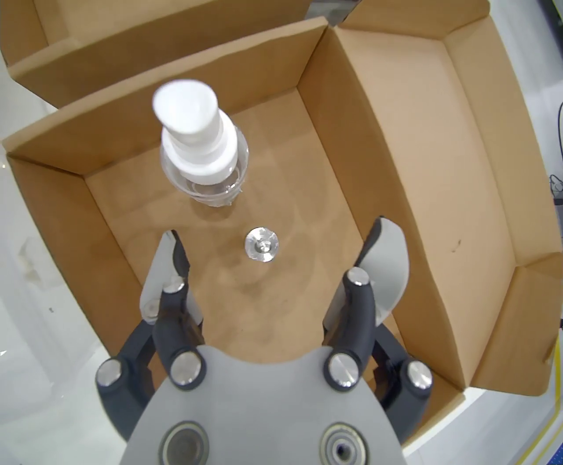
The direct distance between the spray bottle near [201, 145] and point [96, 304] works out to 12.7 centimeters.
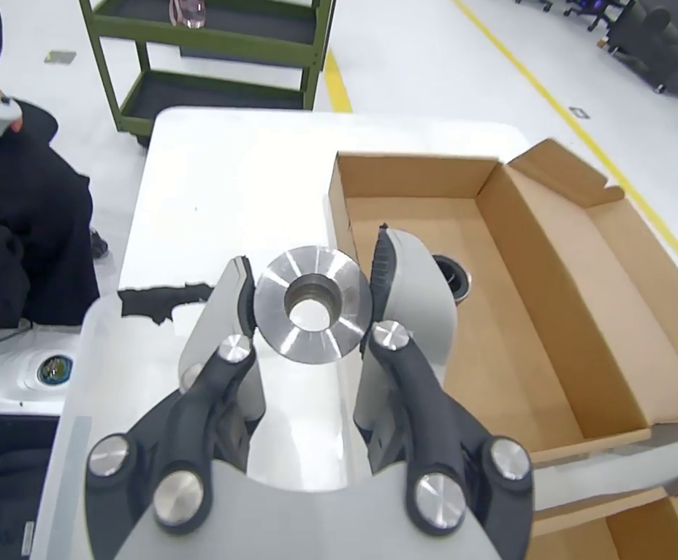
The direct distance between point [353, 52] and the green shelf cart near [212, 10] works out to 100.9 centimeters.
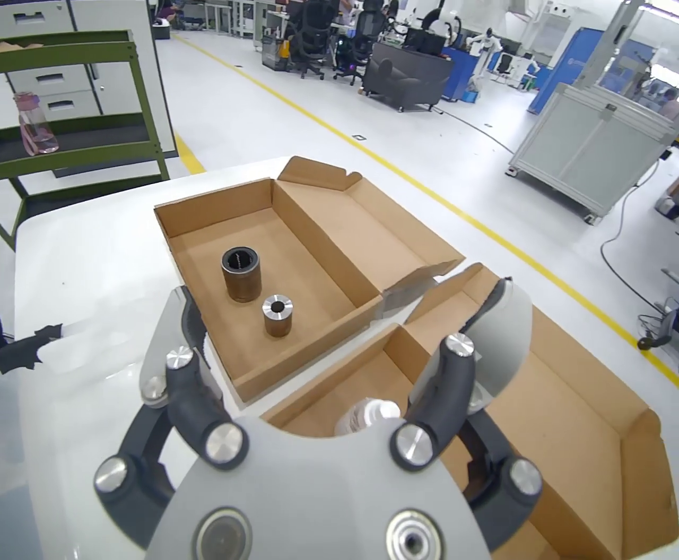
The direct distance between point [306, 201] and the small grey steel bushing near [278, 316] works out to 23.1 centimeters.
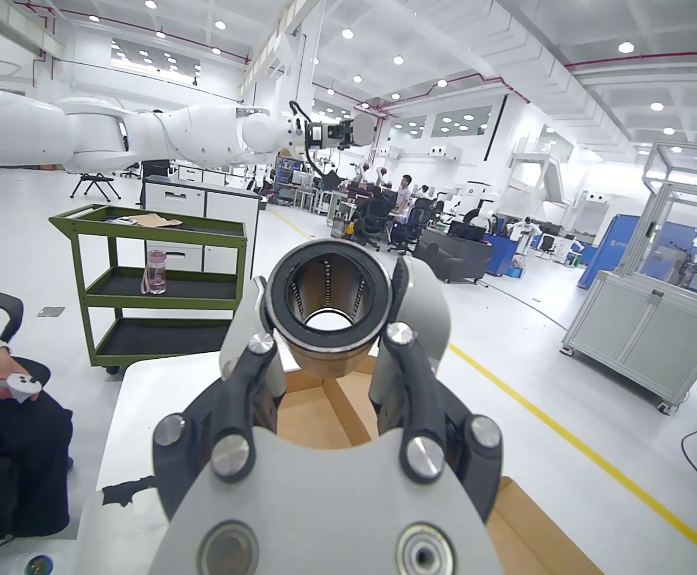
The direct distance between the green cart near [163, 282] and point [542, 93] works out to 484.8 centimeters.
